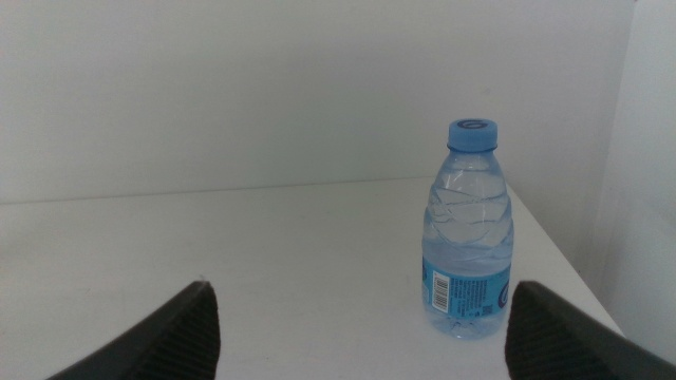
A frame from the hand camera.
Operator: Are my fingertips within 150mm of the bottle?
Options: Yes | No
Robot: No
